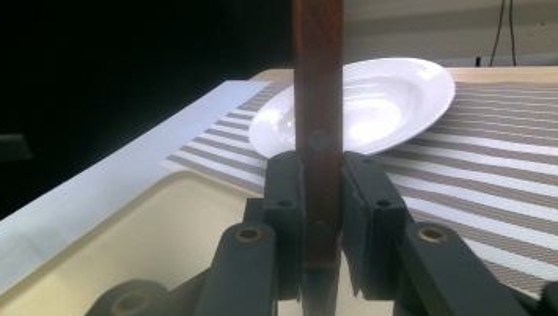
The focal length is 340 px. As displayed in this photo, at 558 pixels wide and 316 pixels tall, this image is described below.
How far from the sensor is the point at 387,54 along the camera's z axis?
152.2cm

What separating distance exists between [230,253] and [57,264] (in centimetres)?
34.4

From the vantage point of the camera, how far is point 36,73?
0.680 metres

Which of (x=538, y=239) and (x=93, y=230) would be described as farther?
(x=93, y=230)

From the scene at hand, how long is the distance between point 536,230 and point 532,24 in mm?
1299

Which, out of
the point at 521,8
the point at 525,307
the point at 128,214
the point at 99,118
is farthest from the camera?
the point at 521,8

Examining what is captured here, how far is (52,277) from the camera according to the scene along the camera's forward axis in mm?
319

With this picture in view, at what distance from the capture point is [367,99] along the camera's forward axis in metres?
0.394

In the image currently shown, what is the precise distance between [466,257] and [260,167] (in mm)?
310

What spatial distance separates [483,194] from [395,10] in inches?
53.81

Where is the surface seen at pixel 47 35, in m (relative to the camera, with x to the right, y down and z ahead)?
(-0.456, -0.242, 0.683)

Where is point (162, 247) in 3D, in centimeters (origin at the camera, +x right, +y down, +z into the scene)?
(-10.3, 8.0, 30.4)

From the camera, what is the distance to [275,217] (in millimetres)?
72

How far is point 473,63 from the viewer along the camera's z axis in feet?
4.344

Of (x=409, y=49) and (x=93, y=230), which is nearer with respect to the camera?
(x=93, y=230)

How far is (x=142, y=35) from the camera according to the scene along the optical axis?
805 mm

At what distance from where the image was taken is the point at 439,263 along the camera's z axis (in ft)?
0.196

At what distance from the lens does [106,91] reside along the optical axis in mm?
765

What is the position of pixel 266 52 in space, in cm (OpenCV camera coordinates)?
(-4.0, -33.7, 109.6)

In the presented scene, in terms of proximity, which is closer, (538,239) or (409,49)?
(538,239)

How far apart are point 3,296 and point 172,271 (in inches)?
6.41

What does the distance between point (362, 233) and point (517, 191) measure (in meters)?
0.214

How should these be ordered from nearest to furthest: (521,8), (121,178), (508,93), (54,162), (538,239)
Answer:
(538,239), (508,93), (121,178), (54,162), (521,8)
